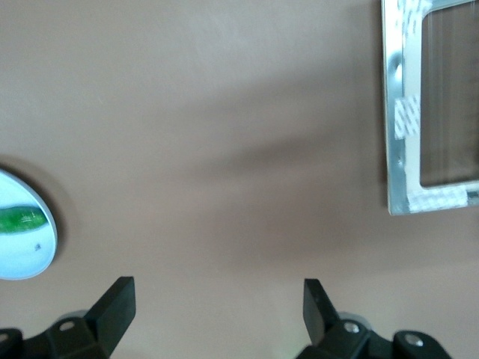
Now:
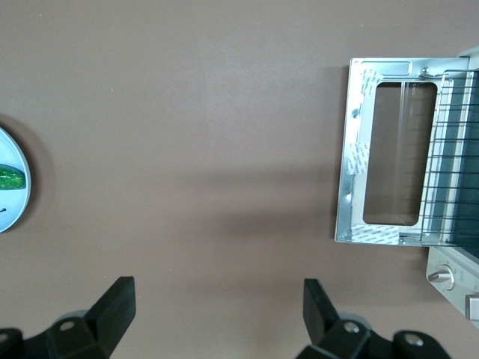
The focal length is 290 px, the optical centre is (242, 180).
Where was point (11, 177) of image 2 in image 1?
[32, 219]
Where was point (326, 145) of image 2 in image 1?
[363, 106]
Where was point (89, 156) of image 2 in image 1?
[100, 178]
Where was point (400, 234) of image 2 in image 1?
[469, 194]
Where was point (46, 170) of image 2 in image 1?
[62, 200]
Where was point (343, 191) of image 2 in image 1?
[393, 157]
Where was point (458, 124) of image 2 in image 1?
out of view
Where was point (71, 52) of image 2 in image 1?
[42, 68]
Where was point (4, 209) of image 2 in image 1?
[38, 245]
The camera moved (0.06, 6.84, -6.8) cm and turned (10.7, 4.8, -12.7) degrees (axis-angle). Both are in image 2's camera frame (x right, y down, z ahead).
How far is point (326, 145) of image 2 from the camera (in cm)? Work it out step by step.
Same point in image 1: (363, 106)
Lens distortion: small
Without the rotation = (363, 106) rotated by (-10.7, -4.8, 12.7) degrees = (340, 187)
Shift in y = 187 - 145 = 42 px
Pixels from centre = 187 - 180 = 7 px
Depth = (focal length * move down - pixels from centre * move ahead) / shift = (290 * 6.84 - 7 * (-6.8)) / 42 = (1983.6 - (-47.6)) / 42 = 2031.2 / 42 = 48.4 cm
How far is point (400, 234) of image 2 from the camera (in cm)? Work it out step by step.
Same point in image 1: (469, 194)
Lens distortion: small
Without the rotation = (469, 194) rotated by (-10.7, -4.8, 12.7) degrees = (426, 293)
Shift in y = 293 - 234 = 59 px
Pixels from centre = 293 - 180 = 113 px
Depth = (focal length * move down - pixels from centre * move ahead) / shift = (290 * 6.84 - 113 * (-6.8)) / 59 = (1983.6 - (-768.4)) / 59 = 2752 / 59 = 46.6 cm
